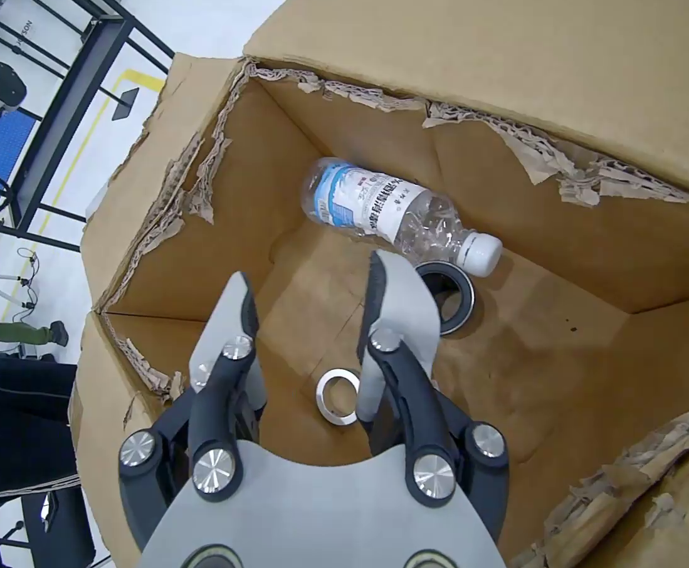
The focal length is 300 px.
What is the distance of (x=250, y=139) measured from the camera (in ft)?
0.809

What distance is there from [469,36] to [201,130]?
7.41 inches

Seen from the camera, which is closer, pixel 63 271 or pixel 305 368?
pixel 305 368

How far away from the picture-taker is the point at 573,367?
0.725 feet

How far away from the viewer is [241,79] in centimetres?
21.1

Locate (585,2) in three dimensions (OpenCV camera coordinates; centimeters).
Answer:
(9.6, -11.1, 10.7)

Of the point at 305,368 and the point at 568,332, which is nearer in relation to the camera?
the point at 568,332

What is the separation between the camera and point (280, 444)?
0.239m

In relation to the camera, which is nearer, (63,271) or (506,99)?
(506,99)

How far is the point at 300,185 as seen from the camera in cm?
32.0

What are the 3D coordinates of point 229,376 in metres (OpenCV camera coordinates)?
(-0.031, 0.025, 0.080)

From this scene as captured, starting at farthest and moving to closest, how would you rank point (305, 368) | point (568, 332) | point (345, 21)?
point (305, 368), point (568, 332), point (345, 21)

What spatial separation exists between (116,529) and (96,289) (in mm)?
175

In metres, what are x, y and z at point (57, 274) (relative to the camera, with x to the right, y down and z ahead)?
(-2.050, -0.059, 2.021)

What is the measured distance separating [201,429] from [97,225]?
1.016 feet

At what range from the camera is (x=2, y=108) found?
0.294 m

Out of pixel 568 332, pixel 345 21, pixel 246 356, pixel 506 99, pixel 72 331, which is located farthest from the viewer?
pixel 72 331

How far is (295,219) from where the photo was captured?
0.344 m

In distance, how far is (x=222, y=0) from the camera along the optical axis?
1.814 m

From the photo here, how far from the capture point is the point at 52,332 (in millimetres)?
1773

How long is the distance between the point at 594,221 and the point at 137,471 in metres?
0.193

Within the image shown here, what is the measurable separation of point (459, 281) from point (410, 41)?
0.462 feet
